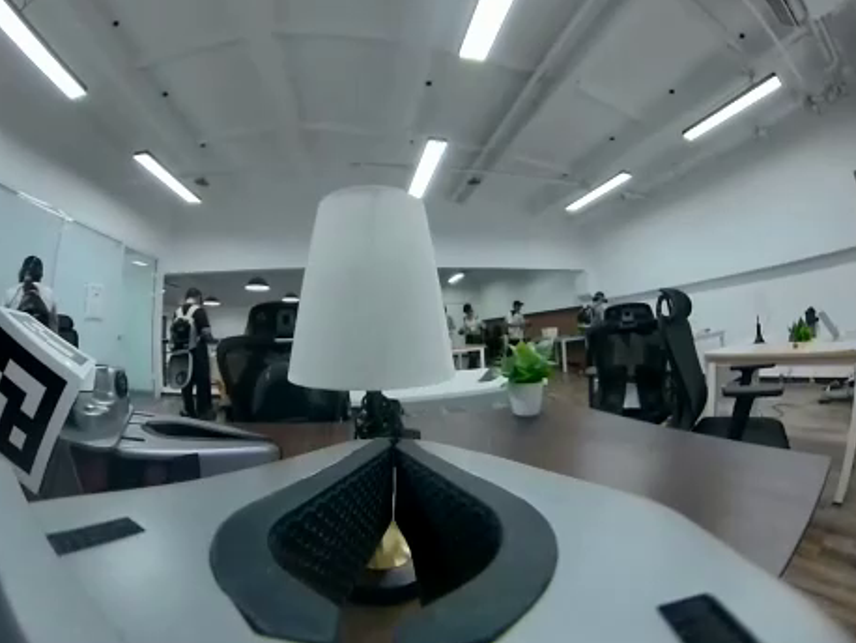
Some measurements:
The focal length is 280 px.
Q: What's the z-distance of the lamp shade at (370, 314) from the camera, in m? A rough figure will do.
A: 0.20 metres.
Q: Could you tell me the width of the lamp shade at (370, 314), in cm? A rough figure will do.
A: About 11 centimetres, judging by the image.
